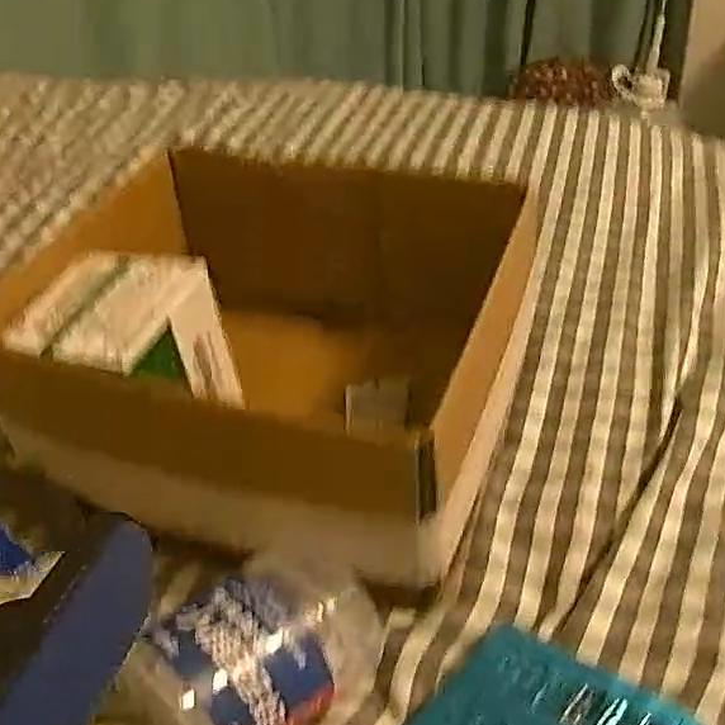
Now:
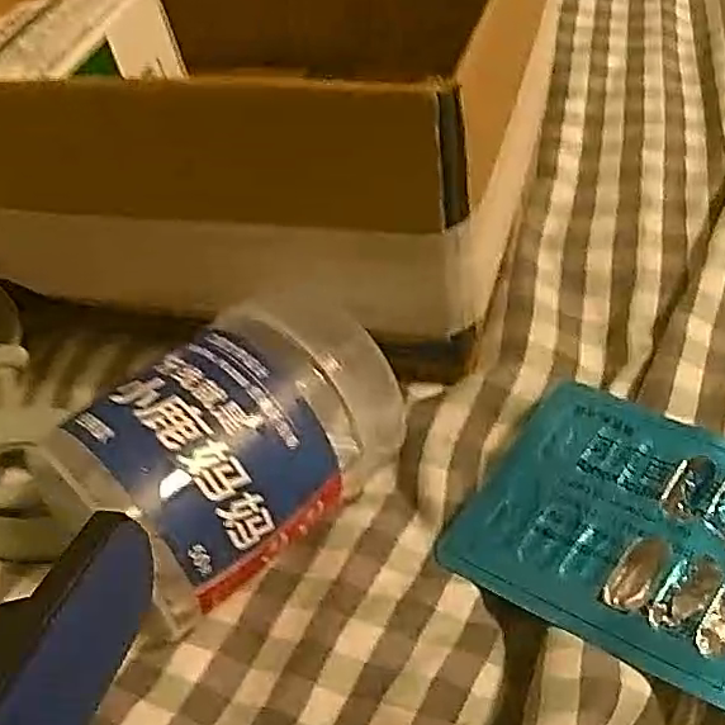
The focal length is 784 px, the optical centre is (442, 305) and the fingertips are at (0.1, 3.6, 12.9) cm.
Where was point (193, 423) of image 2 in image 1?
[234, 644]
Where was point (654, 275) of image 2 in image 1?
[586, 537]
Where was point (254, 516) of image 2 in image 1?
[273, 713]
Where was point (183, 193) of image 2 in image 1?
[231, 472]
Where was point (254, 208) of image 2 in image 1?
[283, 490]
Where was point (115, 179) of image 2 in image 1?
[179, 453]
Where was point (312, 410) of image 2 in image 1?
[316, 638]
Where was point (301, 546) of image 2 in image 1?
out of view
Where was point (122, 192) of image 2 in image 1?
[183, 462]
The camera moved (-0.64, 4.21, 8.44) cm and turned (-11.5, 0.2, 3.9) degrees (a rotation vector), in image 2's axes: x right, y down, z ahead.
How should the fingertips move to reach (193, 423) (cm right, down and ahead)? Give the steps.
Same point in image 1: (234, 644)
Lens distortion: too large to triangulate
Depth by eye: about 17.6 cm
Right of the camera: about -5.9 cm
Down from the camera: about 2.8 cm
From the fingertips = (right, down, depth) - fingertips = (-5.9, 2.8, 17.6) - (0.1, 3.6, 12.9) = (-6.0, -0.8, 4.7) cm
If I closed now, would that point be between the fingertips? no
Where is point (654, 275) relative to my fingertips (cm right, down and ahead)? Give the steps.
Same point in image 1: (586, 537)
Lens distortion: too large to triangulate
Depth by eye: about 27.5 cm
Right of the camera: about 7.6 cm
Down from the camera: about -1.1 cm
From the fingertips = (right, down, depth) - fingertips = (7.6, -1.1, 27.5) - (0.1, 3.6, 12.9) = (7.5, -4.7, 14.6) cm
If I closed now, would that point be between the fingertips? no
